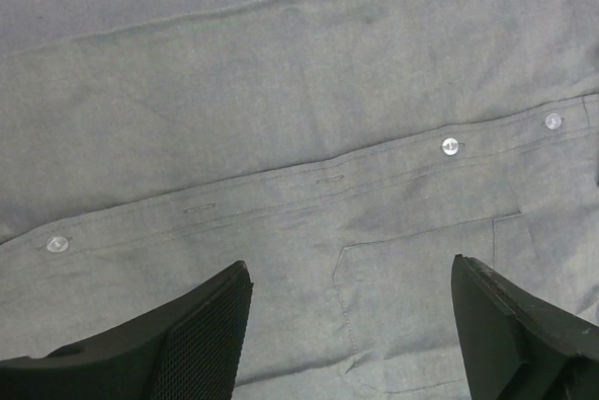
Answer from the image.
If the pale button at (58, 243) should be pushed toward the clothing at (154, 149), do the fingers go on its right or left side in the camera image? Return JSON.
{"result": "left"}

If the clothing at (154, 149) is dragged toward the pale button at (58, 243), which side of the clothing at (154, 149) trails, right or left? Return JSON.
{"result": "right"}

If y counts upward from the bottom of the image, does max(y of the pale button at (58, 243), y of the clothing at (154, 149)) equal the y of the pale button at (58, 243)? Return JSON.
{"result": "no"}

